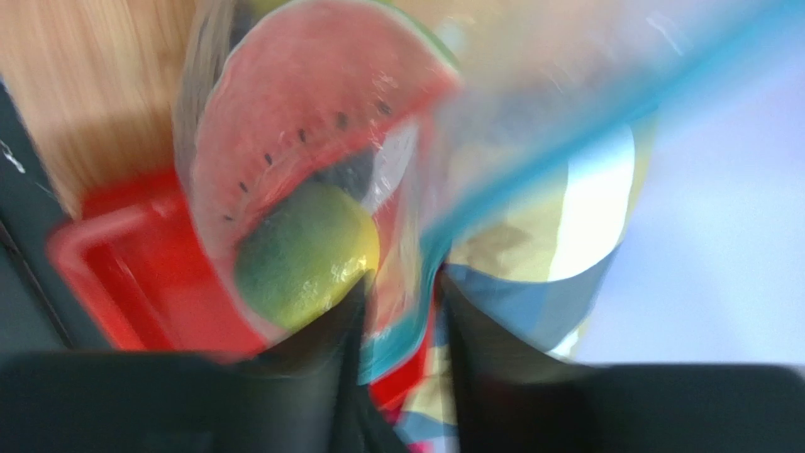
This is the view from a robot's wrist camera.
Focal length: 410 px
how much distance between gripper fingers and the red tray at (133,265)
Roughly 29.6 cm.

